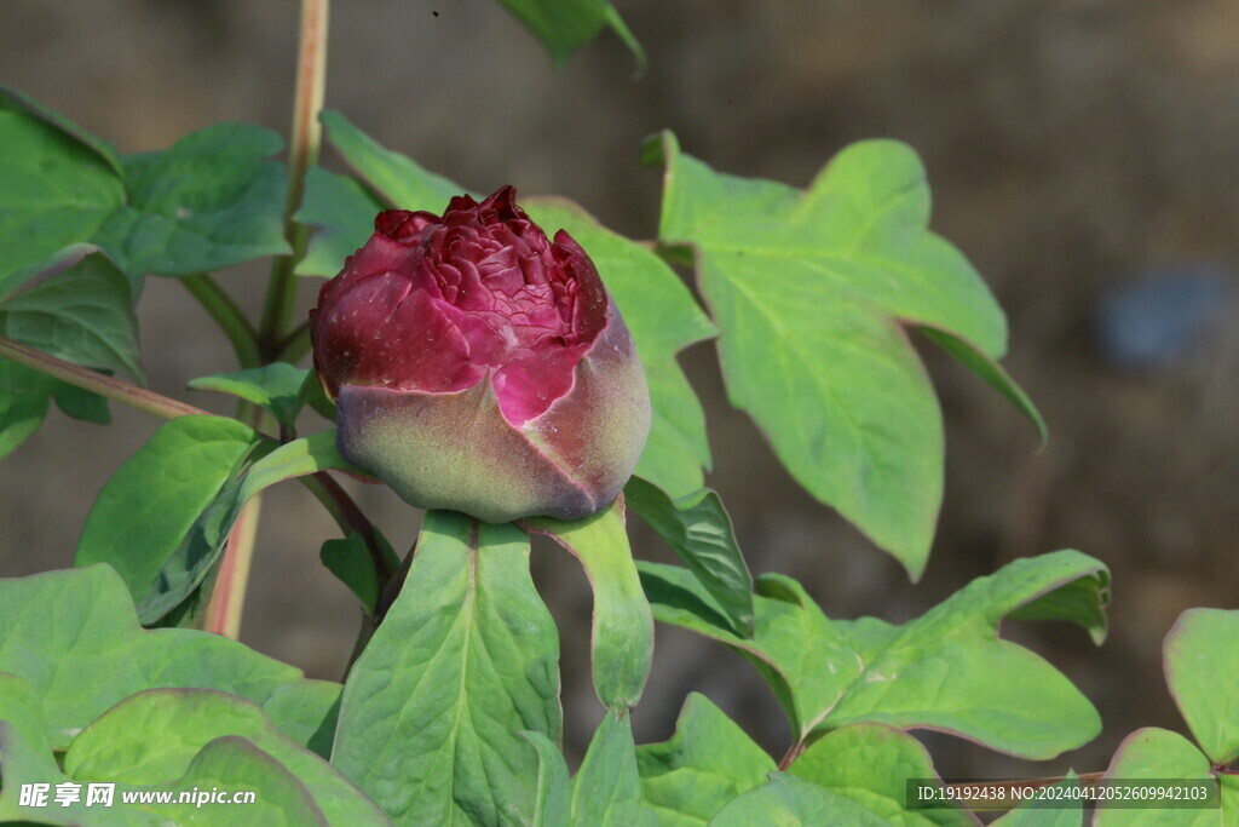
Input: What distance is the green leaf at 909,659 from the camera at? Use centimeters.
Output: 38.6 cm.
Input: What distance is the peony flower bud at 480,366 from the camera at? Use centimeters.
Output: 30.4 cm.
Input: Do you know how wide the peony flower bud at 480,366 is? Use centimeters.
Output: 5.5 cm.
